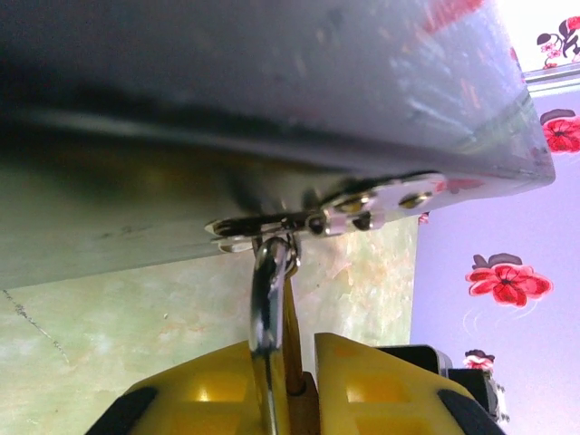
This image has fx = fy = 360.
distance from camera to the surface at (x=493, y=311)?
58.4 centimeters
The surface at (x=28, y=402) is how far from the camera?
12.8 centimeters
Looking at this photo, is the surface at (x=110, y=323) farther from the camera than the surface at (x=429, y=233)?
nope
What's the depth to the surface at (x=552, y=111)?
63.1 centimeters
